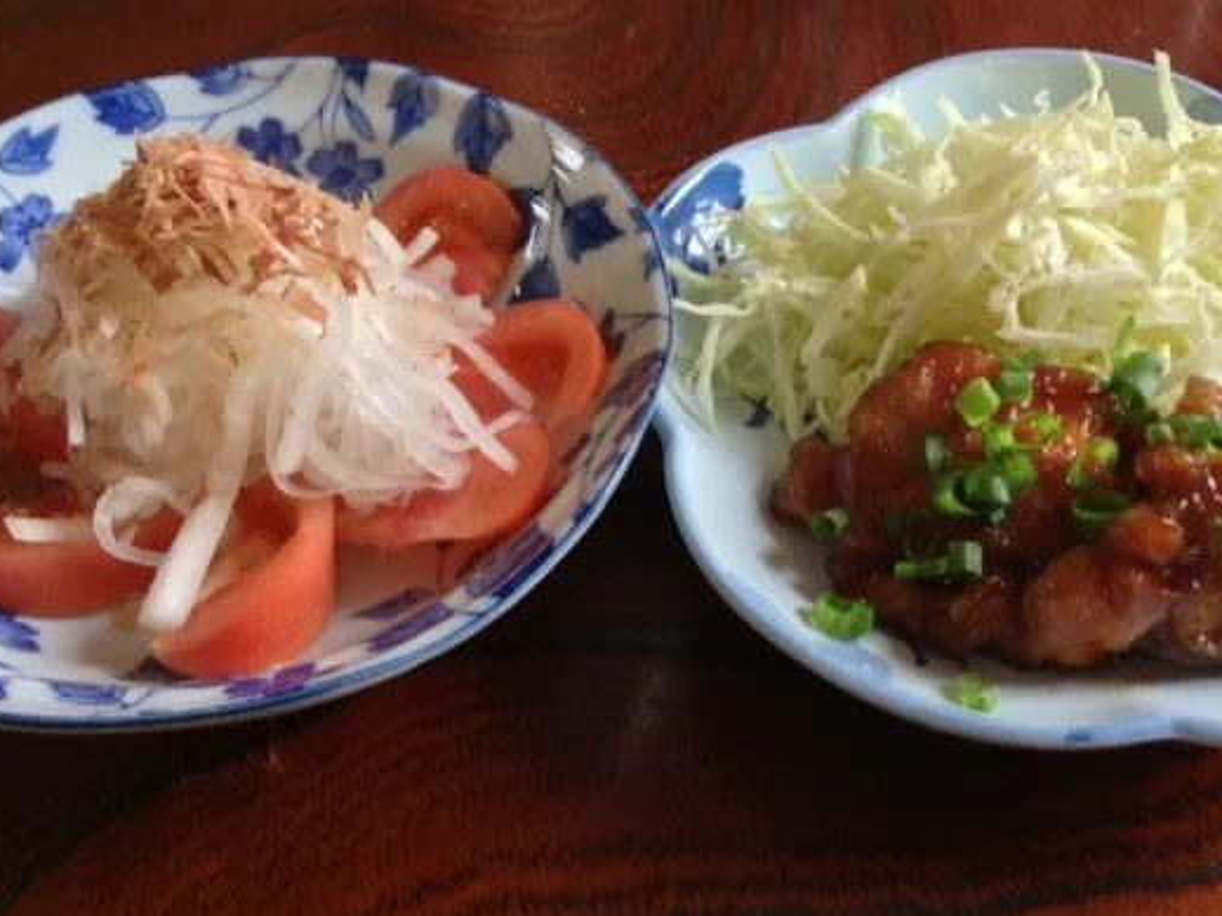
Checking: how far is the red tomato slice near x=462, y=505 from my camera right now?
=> 49.9 cm
